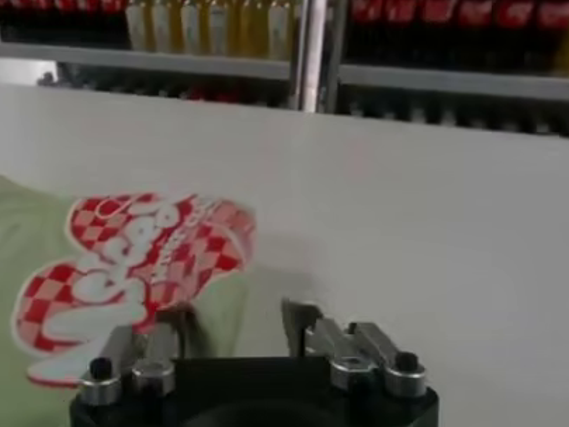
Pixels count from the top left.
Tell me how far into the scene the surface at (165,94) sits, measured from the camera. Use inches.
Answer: 51.7in
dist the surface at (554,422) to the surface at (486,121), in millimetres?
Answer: 1070mm
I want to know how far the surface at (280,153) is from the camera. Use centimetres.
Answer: 49.4cm
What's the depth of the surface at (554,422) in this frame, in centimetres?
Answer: 24.7cm
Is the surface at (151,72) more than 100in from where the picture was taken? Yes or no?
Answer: no
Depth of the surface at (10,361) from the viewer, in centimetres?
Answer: 22.4cm
